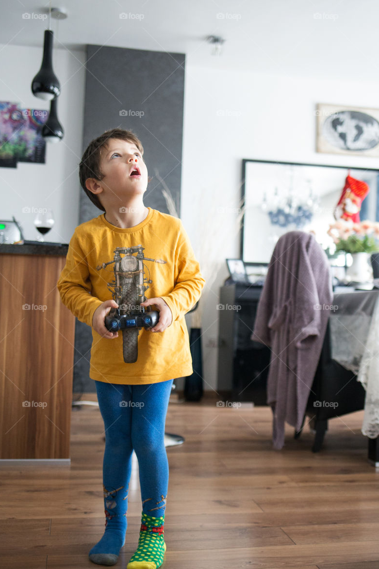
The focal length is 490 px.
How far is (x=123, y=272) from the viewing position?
1.14m

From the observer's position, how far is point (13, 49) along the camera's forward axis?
11.8 ft

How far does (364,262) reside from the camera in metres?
3.08

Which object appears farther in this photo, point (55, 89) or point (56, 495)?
point (55, 89)

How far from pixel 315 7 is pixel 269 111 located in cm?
96

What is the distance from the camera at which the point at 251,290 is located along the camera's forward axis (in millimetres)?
3425

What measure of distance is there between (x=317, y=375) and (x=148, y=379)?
127 cm

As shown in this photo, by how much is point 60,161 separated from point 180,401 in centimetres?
195

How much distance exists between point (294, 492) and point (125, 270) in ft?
3.42

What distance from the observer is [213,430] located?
8.34ft

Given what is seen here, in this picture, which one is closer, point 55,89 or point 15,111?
point 55,89

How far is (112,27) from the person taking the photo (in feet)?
10.8

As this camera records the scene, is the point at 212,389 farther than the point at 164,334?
Yes

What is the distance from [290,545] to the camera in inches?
50.3

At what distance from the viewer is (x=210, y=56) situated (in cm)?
365

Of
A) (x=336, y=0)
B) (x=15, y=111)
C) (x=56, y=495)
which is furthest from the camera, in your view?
(x=15, y=111)

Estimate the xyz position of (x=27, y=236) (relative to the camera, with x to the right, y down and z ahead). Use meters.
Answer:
(-1.17, -0.35, 3.58)

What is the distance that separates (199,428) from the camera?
2.59 m

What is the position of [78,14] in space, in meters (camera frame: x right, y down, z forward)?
(-0.71, -1.73, 3.14)

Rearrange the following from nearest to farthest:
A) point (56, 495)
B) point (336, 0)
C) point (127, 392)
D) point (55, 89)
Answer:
point (127, 392) → point (56, 495) → point (55, 89) → point (336, 0)

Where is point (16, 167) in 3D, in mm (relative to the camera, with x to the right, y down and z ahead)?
(-1258, -852, 3592)

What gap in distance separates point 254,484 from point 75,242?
110 cm

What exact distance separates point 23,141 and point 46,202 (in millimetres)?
472
